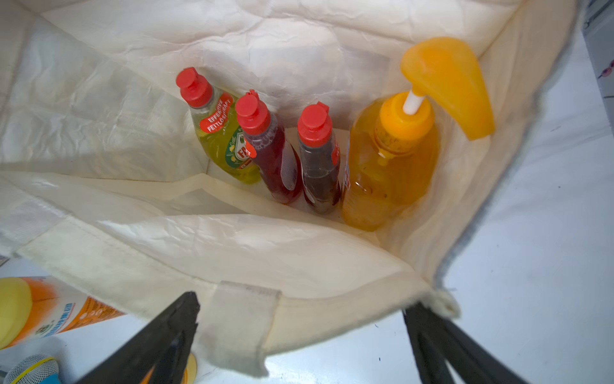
**Question:** Relative to the orange pump bottle at 389,159, does the yellow-green bottle at 222,136 belong to the background or the foreground of the shot? Format: JSON
**Answer:** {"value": "the background"}

**Question:** From the camera's view, which of the two is not the rightmost: the orange pump bottle at 389,159 or the yellow-green bottle at 222,136? Format: JSON
**Answer:** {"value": "the yellow-green bottle"}

**Question:** Is the gripper's right side, from the camera's view, the side facing the yellow-green bottle at 222,136? Format: JSON
**Answer:** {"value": "no"}

**Question:** Nudging the orange pump bottle at 389,159 sideways with fingers on its right side in the camera's view: toward the gripper or away from the gripper? Format: JSON
**Answer:** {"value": "toward the gripper"}

